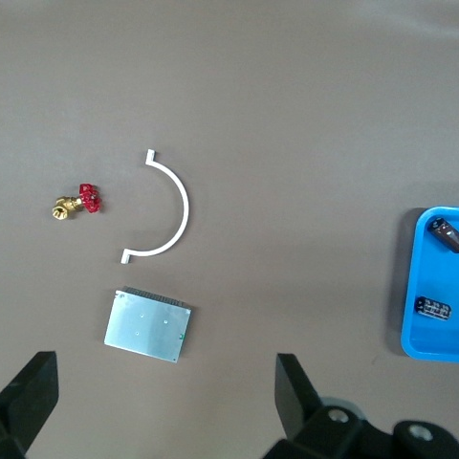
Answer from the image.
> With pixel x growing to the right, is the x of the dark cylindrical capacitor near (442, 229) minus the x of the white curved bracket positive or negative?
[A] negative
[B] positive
B
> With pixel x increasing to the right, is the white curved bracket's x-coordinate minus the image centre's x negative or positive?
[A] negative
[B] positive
A
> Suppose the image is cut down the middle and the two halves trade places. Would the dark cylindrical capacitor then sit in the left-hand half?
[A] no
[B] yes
B
